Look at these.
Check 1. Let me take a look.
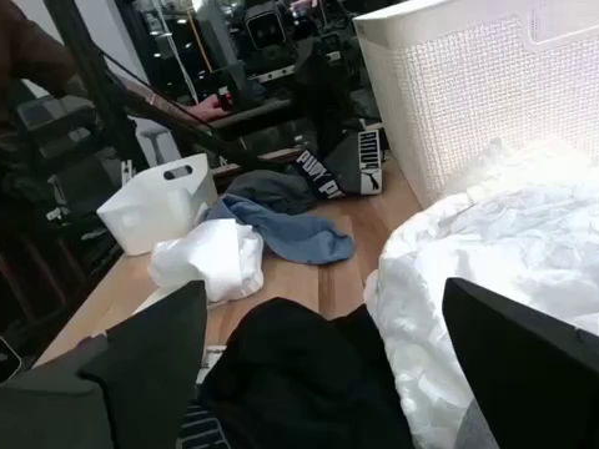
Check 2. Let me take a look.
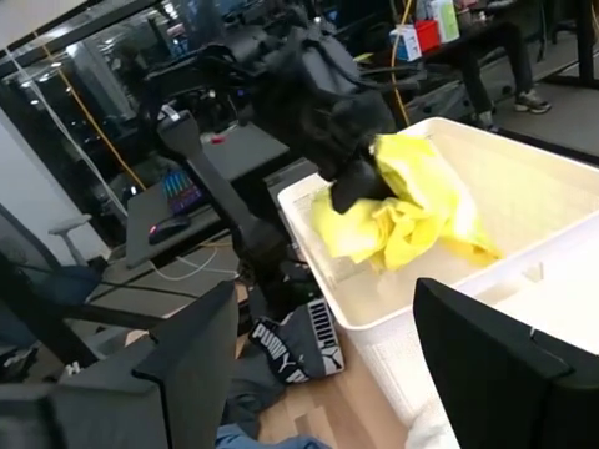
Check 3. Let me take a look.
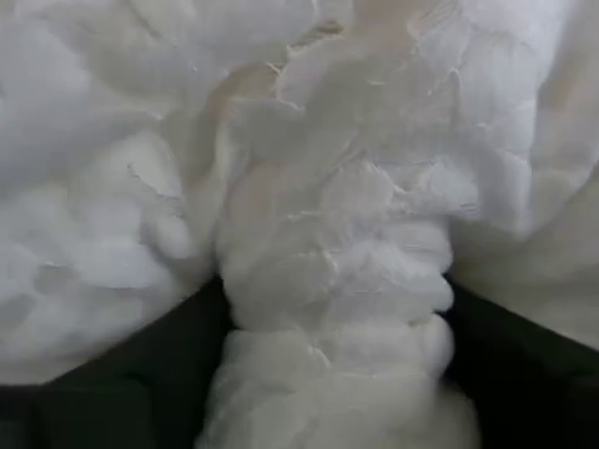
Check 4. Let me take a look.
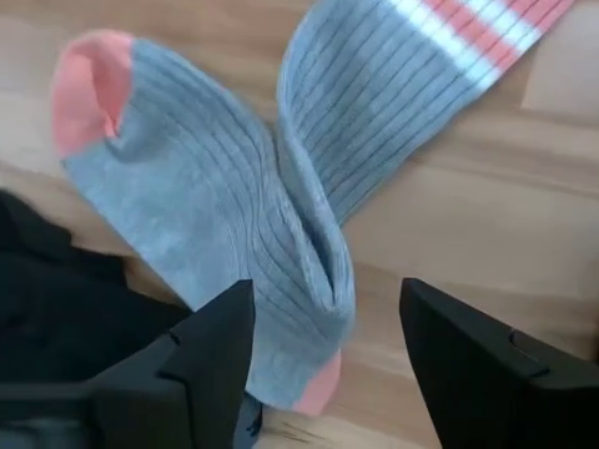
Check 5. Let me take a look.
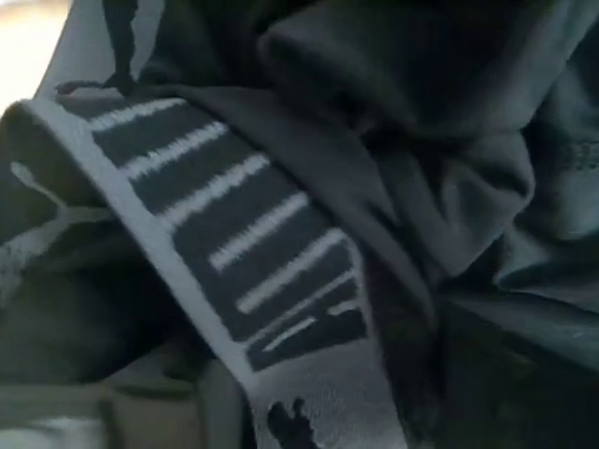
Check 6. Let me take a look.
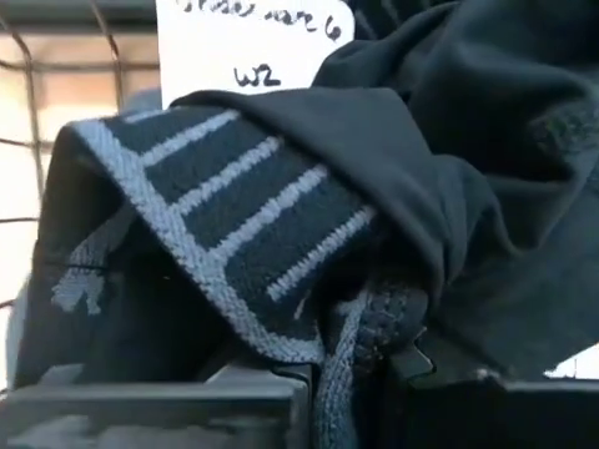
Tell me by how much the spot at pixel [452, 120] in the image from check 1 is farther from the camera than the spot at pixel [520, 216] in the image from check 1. 63 mm
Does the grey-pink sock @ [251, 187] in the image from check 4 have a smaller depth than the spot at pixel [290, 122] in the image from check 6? nope
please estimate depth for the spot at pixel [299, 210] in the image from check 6 72 mm
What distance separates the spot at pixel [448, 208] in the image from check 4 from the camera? 178 mm
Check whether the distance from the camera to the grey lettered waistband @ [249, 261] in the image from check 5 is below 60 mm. nope
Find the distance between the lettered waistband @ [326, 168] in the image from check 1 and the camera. 595 mm
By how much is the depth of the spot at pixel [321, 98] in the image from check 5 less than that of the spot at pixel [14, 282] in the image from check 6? 41 mm
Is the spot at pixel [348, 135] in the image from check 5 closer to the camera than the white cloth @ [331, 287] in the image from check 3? nope
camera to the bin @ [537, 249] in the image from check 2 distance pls 351 mm
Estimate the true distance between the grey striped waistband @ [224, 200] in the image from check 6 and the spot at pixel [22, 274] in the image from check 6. 104 mm
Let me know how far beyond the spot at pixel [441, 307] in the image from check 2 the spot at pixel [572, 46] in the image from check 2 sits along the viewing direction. 3319 mm
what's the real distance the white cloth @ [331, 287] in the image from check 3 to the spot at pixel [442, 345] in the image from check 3 24 mm
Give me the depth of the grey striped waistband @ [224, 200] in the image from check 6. 68 mm
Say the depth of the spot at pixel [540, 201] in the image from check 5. 95 mm
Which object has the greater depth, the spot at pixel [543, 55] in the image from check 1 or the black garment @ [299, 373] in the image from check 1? the spot at pixel [543, 55] in the image from check 1
